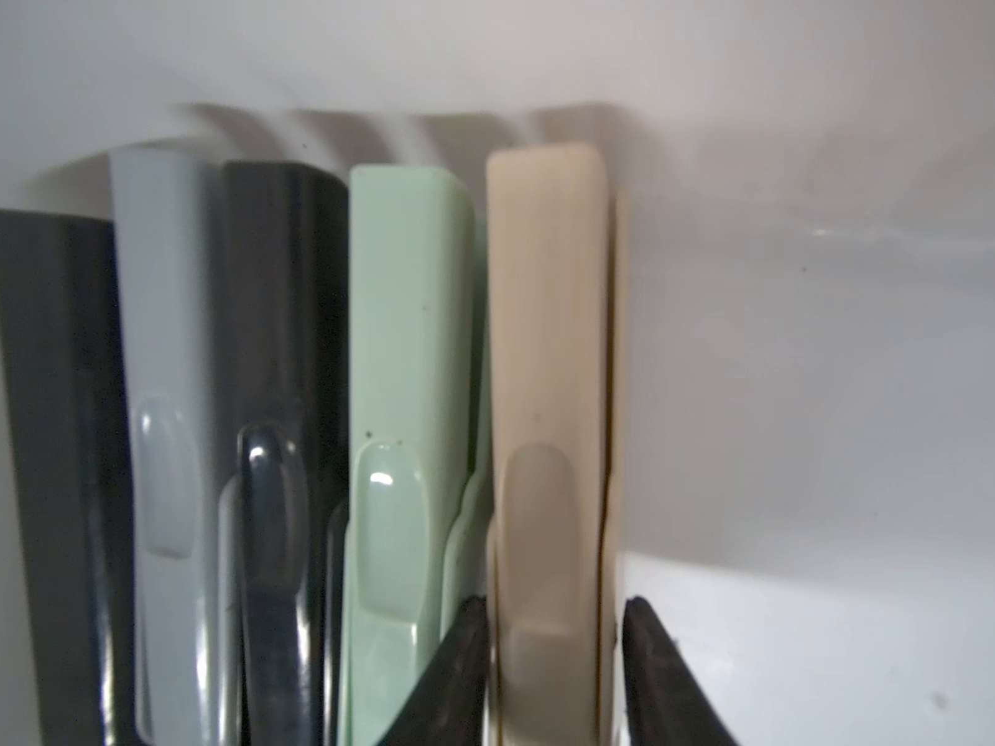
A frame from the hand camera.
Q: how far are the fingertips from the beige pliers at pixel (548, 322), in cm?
About 6.4 centimeters from the beige pliers at pixel (548, 322).
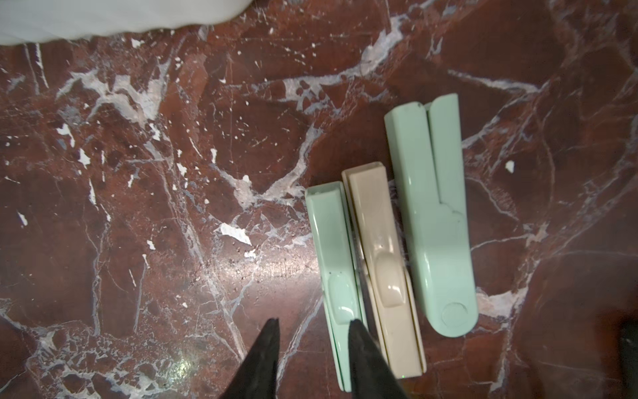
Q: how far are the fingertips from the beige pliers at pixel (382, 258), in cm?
About 6.5 centimeters from the beige pliers at pixel (382, 258).
